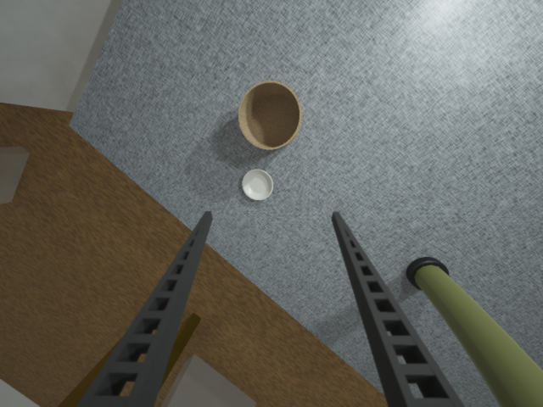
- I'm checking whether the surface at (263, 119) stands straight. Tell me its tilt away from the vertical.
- 90°
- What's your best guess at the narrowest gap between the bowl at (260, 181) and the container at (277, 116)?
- 6 cm
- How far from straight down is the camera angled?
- 19°
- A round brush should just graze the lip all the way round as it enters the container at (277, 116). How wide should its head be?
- 12 cm
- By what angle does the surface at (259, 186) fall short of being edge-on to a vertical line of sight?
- 90°
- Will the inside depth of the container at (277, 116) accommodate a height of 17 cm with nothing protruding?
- no
